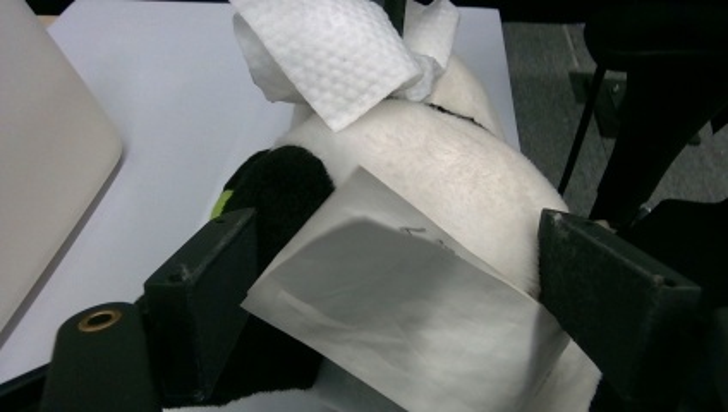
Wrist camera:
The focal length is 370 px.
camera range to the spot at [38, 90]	22cm.
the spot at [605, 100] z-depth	128cm.
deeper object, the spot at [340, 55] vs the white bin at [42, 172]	The white bin at [42, 172].
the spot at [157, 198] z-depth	28cm.
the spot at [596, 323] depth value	8cm.
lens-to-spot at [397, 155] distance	12cm.
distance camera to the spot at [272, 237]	10cm.
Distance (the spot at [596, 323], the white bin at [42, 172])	30cm.
